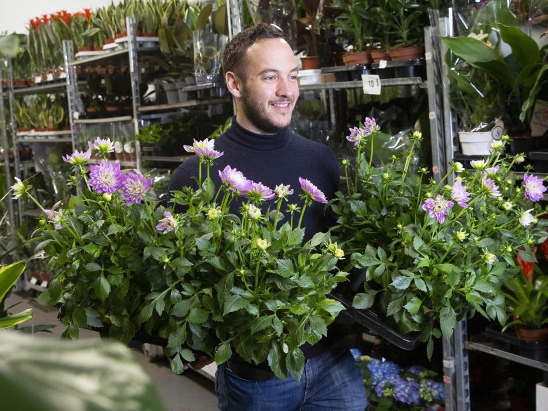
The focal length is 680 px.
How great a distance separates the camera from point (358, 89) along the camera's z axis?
3.33 meters

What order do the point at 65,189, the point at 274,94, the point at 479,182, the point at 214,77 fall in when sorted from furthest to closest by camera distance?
the point at 65,189, the point at 214,77, the point at 274,94, the point at 479,182

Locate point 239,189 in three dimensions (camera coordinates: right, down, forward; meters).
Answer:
(-0.06, -0.03, 1.22)

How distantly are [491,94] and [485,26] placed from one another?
24cm

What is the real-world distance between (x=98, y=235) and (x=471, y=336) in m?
1.71

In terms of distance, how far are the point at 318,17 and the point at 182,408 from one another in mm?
2212

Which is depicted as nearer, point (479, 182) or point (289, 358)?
point (289, 358)

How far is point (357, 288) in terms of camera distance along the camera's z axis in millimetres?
1612

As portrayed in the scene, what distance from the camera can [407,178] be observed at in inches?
65.6

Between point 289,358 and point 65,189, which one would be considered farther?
point 65,189

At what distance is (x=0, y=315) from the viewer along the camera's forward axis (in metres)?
2.02

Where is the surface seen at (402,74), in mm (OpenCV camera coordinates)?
(491, -502, 2609)

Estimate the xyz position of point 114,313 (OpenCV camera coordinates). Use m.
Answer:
(-0.31, 0.21, 1.35)

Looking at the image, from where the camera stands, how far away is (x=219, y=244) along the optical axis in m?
1.27

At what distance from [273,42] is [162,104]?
2.73 m

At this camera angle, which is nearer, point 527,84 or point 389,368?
point 527,84

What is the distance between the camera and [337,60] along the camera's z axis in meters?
3.03

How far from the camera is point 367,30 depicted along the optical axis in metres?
2.78

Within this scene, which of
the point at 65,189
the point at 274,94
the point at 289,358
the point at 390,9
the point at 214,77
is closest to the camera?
the point at 289,358

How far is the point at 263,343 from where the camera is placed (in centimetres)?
126

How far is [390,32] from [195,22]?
2166 mm

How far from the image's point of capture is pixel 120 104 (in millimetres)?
5071

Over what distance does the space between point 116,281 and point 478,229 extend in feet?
2.54
